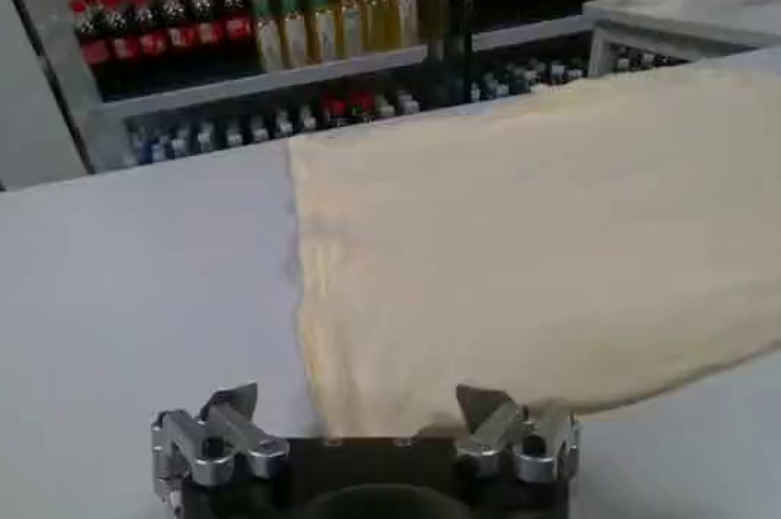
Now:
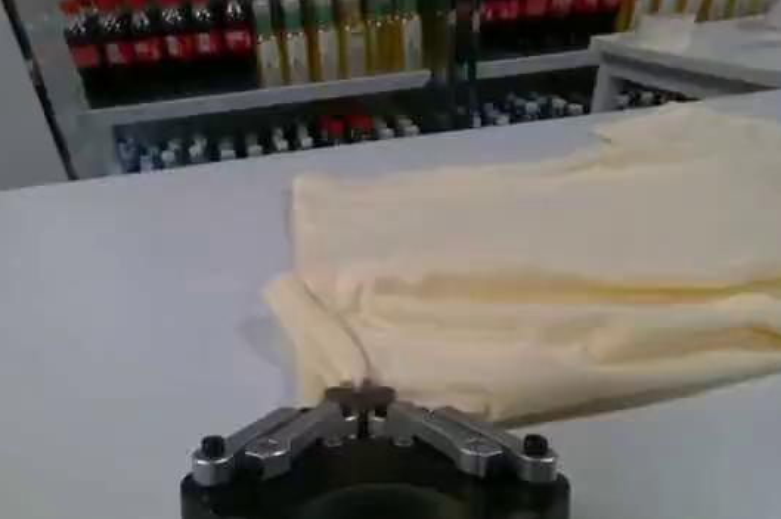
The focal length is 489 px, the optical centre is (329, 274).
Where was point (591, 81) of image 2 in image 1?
[587, 47]
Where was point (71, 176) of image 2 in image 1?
[88, 168]
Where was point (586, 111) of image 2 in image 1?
[584, 76]
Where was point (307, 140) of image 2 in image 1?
[310, 121]
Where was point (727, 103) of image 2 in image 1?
[696, 70]
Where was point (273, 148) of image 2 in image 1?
[278, 130]
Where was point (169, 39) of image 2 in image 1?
[171, 30]
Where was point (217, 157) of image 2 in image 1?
[225, 143]
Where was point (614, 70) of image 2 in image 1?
[609, 35]
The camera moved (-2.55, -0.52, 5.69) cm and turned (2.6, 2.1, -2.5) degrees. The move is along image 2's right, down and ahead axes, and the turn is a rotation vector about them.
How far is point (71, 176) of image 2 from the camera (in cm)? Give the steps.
In image 1: (88, 168)
Lens distortion: small
Without the rotation = (88, 168) rotated by (-2.6, -2.1, 2.5) degrees = (72, 178)
Parallax in y = 178 - 176 = 2 px, too small to triangulate
Depth ≈ 116.2 cm
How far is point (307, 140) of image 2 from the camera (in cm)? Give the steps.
In image 1: (310, 121)
Lens distortion: small
Without the rotation = (310, 121) rotated by (-2.6, -2.1, 2.5) degrees = (299, 144)
Parallax in x = 299 - 307 = -8 px, too small to triangulate
Depth ≈ 133.1 cm
